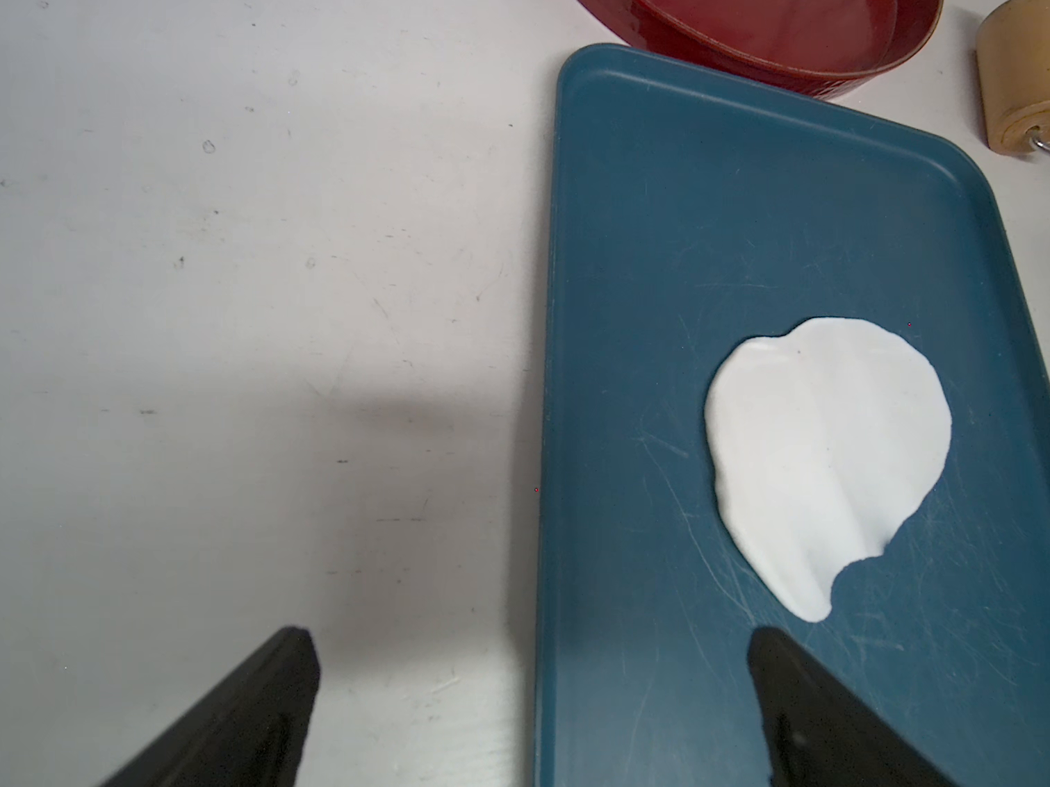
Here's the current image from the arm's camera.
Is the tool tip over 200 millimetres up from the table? No
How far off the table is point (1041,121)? 25 millimetres
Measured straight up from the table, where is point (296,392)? 0 millimetres
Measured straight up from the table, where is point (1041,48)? 34 millimetres
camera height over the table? 175 millimetres
